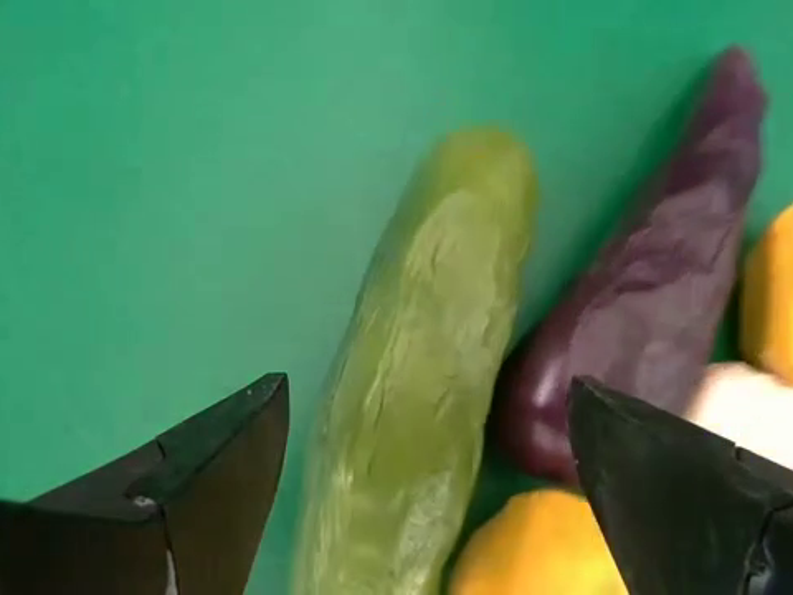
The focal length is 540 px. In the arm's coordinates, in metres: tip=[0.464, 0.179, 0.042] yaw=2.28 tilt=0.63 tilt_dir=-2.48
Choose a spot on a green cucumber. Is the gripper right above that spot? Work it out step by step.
Green cucumber: at (415, 382)
Going straight down, the gripper lands at: (427, 402)
Error right in the image: about -0.002 m
Error up in the image: about 0.005 m
Image right, in the arm's axes = (cos(yaw), sin(yaw)) = (cos(2.28), sin(2.28)) = (-0.651, 0.759)
Image up, in the arm's axes = (-sin(yaw), cos(yaw)) = (-0.759, -0.651)
Move = error right * image right + error up * image up = -0.002 * (-0.651, 0.759) + 0.005 * (-0.759, -0.651) = (-0.002, -0.005) m
New position = tip + move = (0.464, 0.179) + (-0.002, -0.005) = (0.462, 0.174) m
Distance to move = sqrt((-0.002)^2 + (-0.005)^2) = 0.005 m
Lined up (within 0.02 m)? 0.005 < 0.02, so yes
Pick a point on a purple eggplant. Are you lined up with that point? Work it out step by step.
Purple eggplant: at (645, 298)
Going straight down, the gripper lands at: (427, 402)
Error right in the image: about 0.058 m
Error up in the image: about 0.026 m
Image right, in the arm's axes = (cos(yaw), sin(yaw)) = (cos(2.28), sin(2.28)) = (-0.651, 0.759)
Image up, in the arm's axes = (-sin(yaw), cos(yaw)) = (-0.759, -0.651)
Move = error right * image right + error up * image up = 0.058 * (-0.651, 0.759) + 0.026 * (-0.759, -0.651) = (-0.057, 0.027) m
New position = tip + move = (0.464, 0.179) + (-0.057, 0.027) = (0.407, 0.206) m
Distance to move = sqrt((-0.057)^2 + 0.027^2) = 0.063 m
Lined up (within 0.02 m)? 0.063 >= 0.02, so no
